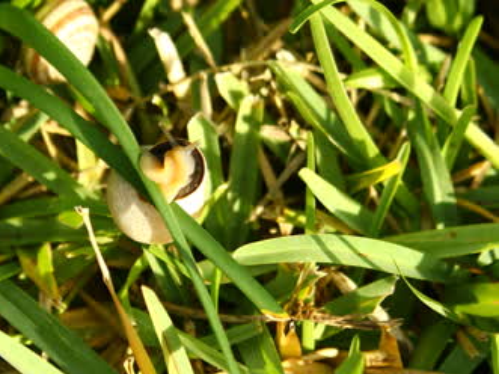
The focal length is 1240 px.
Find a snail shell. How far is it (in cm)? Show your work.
Position in the image: (172, 183)
Endpoints: (119, 228), (201, 153)
Apparent size = sqrt((201 - 119)^2 + (228 - 153)^2) = 111 px
Physical size ≈ 1.7 cm
Distance = focal length * physical size / apparent size = 1240 * 1.7 / 111 = 19.0 cm
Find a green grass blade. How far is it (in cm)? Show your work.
Position in the image: (345, 255)
Endpoints: (237, 249), (446, 264)
Apparent size = sqrt((446 - 237)^2 + (264 - 249)^2) = 210 px
Physical size ≈ 3.4 cm
Distance = focal length * physical size / apparent size = 1240 * 3.4 / 210 = 20.1 cm
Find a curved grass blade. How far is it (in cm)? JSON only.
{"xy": [124, 137], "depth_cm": 18.1}
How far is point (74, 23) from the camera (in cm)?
21.2
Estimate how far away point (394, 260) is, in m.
0.200
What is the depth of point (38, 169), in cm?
20.8
